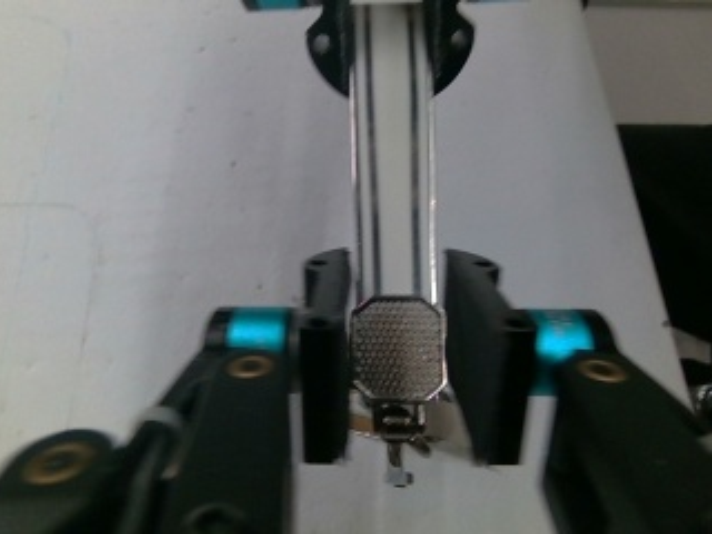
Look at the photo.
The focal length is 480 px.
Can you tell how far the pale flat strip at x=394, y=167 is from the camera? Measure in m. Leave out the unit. 0.087
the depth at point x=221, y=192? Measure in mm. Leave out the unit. 244
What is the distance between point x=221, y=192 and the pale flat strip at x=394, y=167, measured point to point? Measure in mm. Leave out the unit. 175
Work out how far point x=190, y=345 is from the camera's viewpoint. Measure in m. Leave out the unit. 0.216
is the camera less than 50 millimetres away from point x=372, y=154 no
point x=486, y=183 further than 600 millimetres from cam no
